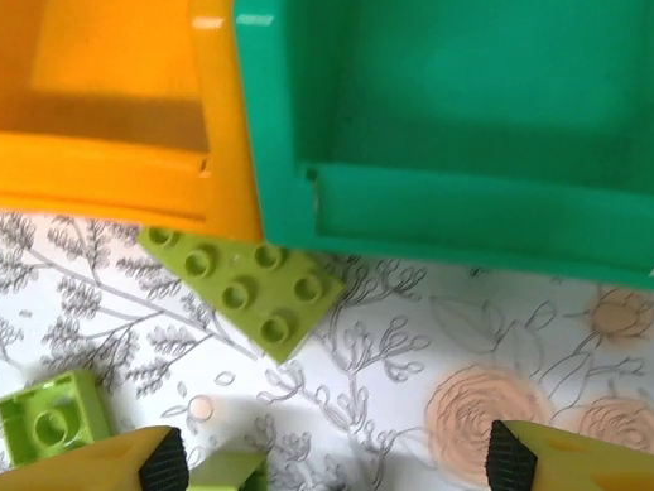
Which of the narrow lime lego at (269,289) or the green lego at (47,419) sits with a smaller gap to the image's lower border?
the green lego

To stop the green lego at (47,419) from being pushed sideways into the narrow lime lego at (269,289), which side of the green lego at (47,419) should a stopper go on, right or left, as the camera sees it?
right

If the arm must stay on the far side of the narrow lime lego at (269,289) from the green lego at (47,419), which side of the narrow lime lego at (269,289) should it be on, right or left?
right

Suppose two grippers wait at opposite side edges of the image. Which one, left or right, has the shorter reach to the inner orange bin at (81,78)?
left

